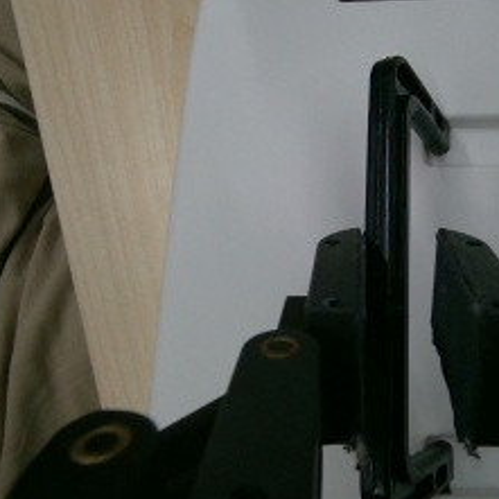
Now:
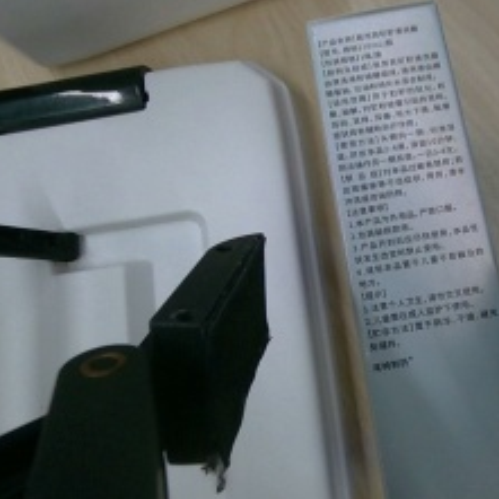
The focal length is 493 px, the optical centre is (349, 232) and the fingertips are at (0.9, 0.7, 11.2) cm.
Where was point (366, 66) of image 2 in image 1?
out of view
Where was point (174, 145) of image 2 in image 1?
out of view
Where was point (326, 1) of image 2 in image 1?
out of view
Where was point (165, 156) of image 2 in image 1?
out of view
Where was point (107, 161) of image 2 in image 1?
[495, 45]
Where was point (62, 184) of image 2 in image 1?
[440, 64]
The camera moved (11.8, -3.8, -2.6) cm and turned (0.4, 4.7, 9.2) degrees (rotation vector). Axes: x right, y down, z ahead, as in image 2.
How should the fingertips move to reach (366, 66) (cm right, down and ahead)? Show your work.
Match in image 1: out of view, so can't triangulate
Depth ≈ 12.6 cm
Right of the camera = (x - centre x) × depth / focal length = (366 - 349) × 12.6 / 493 = 0.4 cm
Down from the camera = (y - centre y) × depth / focal length = (66 - 232) × 12.6 / 493 = -4.2 cm
From the fingertips = (right, down, depth) - fingertips = (0.4, -4.2, 12.6) - (0.9, 0.7, 11.2) = (-0.5, -4.9, 1.4) cm
Between the fingers? no
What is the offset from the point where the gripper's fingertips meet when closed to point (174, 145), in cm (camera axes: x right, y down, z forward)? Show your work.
Match in image 1: out of view, so can't triangulate
Depth ≈ 18.9 cm
Right of the camera = (x - centre x) × depth / focal length = (174 - 349) × 18.9 / 493 = -6.7 cm
Down from the camera = (y - centre y) × depth / focal length = (145 - 232) × 18.9 / 493 = -3.3 cm
From the fingertips = (right, down, depth) - fingertips = (-6.7, -3.3, 18.9) - (0.9, 0.7, 11.2) = (-7.6, -4.0, 7.7) cm
Between the fingers? no
